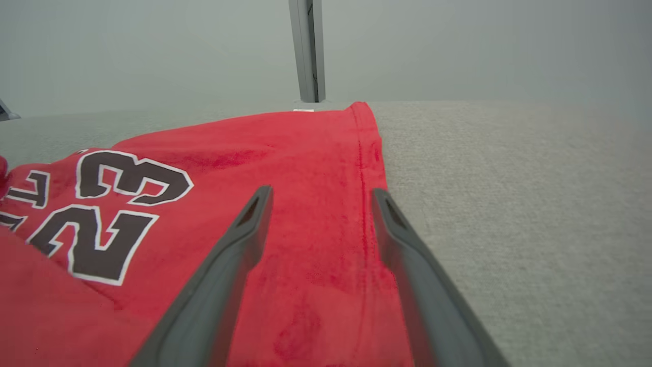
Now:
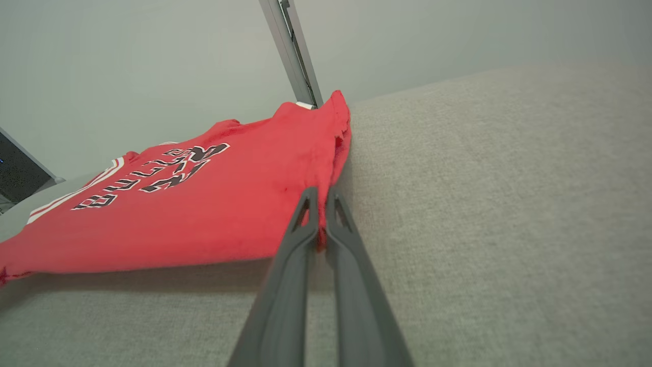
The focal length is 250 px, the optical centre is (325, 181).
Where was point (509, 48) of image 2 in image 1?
[512, 86]
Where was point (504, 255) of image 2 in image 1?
[535, 281]
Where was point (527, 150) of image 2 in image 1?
[549, 181]
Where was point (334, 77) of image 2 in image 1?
[342, 75]
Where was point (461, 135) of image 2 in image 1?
[484, 155]
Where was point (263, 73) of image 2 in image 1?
[270, 52]
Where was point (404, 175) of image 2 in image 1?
[430, 183]
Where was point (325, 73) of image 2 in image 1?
[335, 68]
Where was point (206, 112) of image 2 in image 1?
[199, 79]
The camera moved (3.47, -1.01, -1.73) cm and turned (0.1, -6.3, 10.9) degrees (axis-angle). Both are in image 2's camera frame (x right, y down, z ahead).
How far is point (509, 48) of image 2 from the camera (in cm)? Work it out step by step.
Match in image 1: (512, 86)
Lens distortion: too large to triangulate
Depth ≈ 51.6 cm
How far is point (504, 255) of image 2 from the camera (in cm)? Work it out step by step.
Match in image 1: (535, 281)
Lens distortion: too large to triangulate
Depth ≈ 12.8 cm
